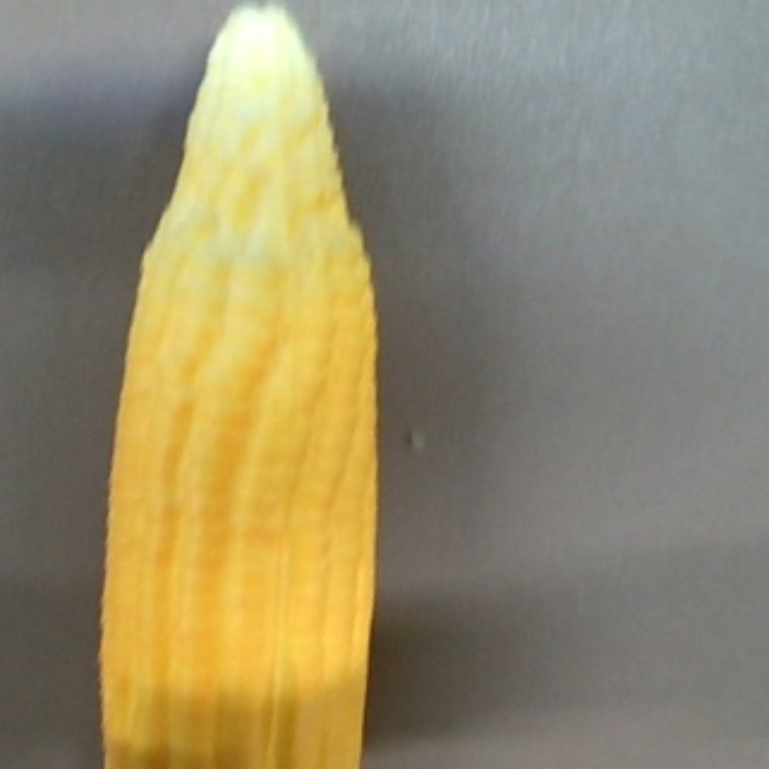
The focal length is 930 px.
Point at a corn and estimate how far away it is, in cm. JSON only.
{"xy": [238, 566], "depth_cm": 14.6}
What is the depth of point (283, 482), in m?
0.142
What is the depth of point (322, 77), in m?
0.158
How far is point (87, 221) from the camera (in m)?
0.170
